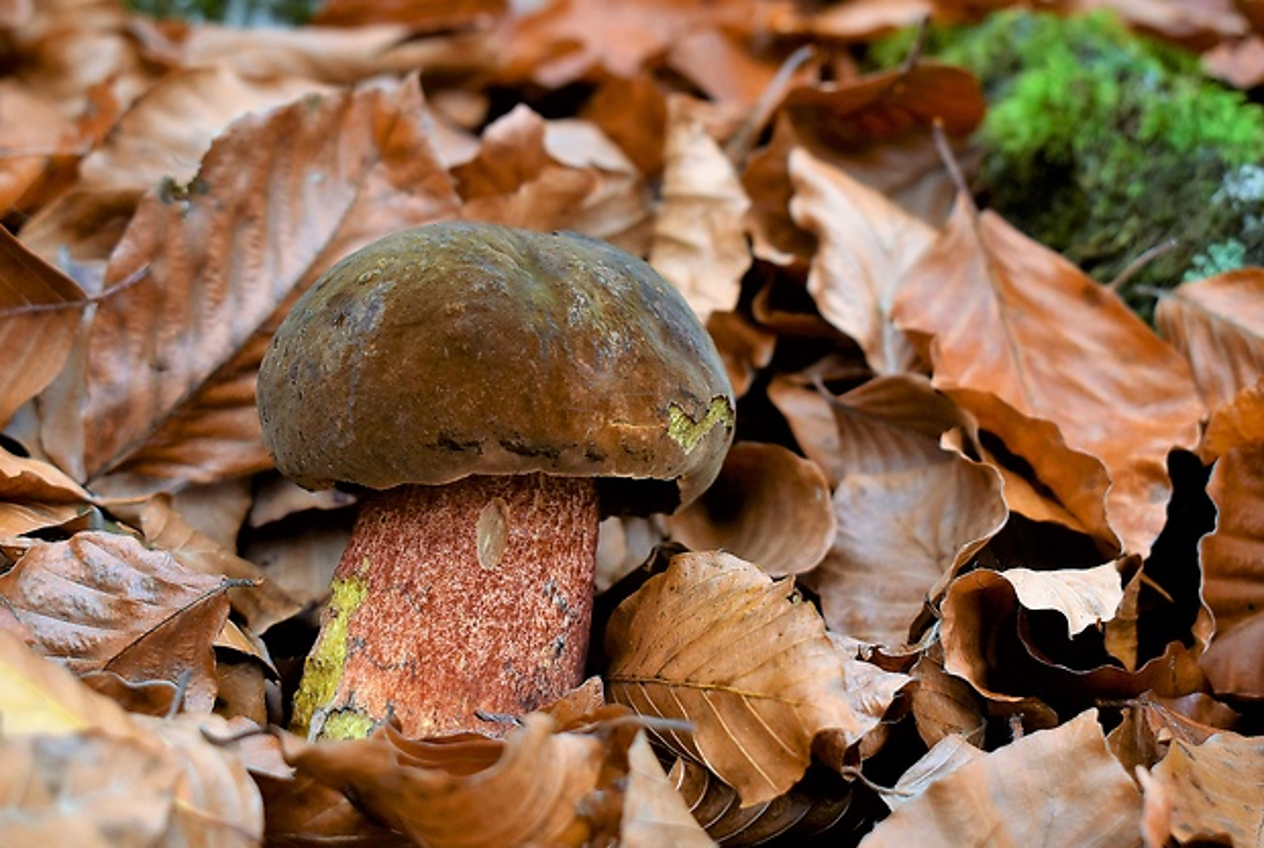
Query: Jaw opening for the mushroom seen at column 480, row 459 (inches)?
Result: 3.7
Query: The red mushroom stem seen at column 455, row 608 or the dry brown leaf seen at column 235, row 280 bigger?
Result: dry brown leaf
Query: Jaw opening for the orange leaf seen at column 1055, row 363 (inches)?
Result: 1.6
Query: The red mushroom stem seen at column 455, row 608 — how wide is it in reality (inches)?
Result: 1.9
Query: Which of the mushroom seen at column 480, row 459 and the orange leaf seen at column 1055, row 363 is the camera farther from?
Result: orange leaf
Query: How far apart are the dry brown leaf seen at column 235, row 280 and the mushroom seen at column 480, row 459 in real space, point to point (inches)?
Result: 4.2
